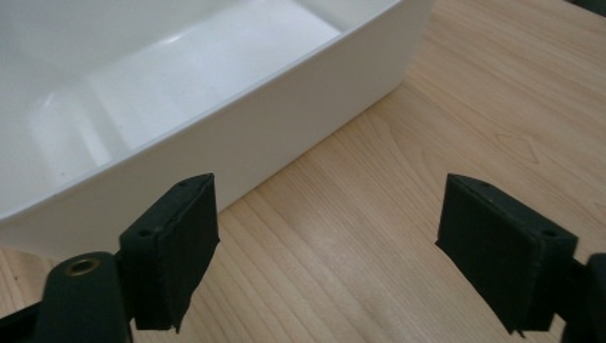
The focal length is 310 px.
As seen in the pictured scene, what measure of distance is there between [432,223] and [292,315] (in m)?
0.098

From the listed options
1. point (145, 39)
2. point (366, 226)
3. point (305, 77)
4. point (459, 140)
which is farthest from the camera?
point (145, 39)

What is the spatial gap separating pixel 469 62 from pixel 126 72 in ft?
0.962

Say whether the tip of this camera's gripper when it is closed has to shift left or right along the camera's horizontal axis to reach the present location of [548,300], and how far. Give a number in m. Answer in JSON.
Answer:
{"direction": "right", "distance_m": 0.044}

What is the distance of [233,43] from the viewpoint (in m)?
0.282

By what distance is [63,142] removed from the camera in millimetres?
232

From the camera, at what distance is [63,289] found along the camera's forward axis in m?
0.053

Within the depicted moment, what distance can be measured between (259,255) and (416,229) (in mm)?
95

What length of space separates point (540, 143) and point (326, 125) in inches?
5.94

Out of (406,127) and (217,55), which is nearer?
(406,127)

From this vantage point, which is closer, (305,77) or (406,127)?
(305,77)

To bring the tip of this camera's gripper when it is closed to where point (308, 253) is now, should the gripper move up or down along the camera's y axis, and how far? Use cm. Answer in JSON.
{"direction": "down", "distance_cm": 4.2}

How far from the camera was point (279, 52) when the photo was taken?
10.76 inches

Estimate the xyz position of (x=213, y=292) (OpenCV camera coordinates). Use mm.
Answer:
(-49, 67, 172)

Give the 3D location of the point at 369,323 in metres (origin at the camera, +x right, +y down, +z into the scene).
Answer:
(0.035, 0.079, 0.161)

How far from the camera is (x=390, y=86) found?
0.226 m

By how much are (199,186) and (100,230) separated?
76 millimetres

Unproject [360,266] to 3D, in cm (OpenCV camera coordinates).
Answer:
(3.3, 5.4, 17.6)

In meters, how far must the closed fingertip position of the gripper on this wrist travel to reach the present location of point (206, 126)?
0.052

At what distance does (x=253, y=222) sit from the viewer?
0.193m

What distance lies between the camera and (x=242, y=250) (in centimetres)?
18.4

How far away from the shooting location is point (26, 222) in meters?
0.102

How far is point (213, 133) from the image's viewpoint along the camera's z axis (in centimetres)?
12.6

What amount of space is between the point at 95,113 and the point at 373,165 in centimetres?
22.1

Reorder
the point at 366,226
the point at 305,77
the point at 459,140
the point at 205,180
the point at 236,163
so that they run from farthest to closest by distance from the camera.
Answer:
the point at 459,140 > the point at 366,226 > the point at 236,163 > the point at 305,77 > the point at 205,180

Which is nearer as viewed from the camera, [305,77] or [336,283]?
[305,77]

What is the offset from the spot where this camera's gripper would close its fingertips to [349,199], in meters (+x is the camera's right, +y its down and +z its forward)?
(0.021, 0.011, 0.086)
